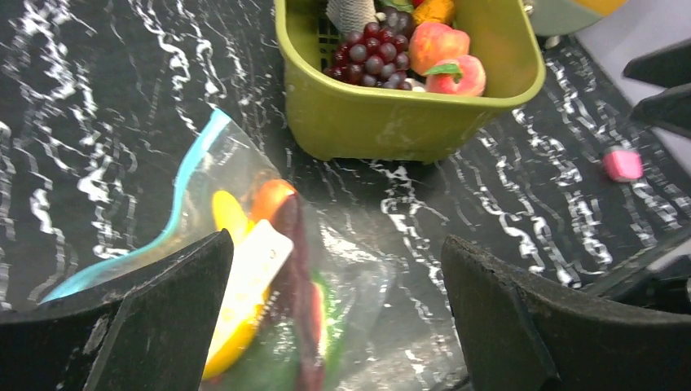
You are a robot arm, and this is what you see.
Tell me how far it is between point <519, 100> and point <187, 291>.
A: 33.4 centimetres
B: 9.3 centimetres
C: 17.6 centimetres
A
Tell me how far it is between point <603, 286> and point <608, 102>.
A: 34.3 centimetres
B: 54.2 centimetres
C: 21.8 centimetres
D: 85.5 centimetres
A
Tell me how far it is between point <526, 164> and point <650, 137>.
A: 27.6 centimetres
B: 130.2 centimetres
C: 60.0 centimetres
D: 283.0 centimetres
A
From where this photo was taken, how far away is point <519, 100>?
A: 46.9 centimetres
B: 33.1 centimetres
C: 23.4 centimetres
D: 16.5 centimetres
B
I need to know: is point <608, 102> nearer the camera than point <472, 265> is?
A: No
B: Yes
A
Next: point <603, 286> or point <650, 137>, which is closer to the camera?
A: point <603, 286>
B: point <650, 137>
A
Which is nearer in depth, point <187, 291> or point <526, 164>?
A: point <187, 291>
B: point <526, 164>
A
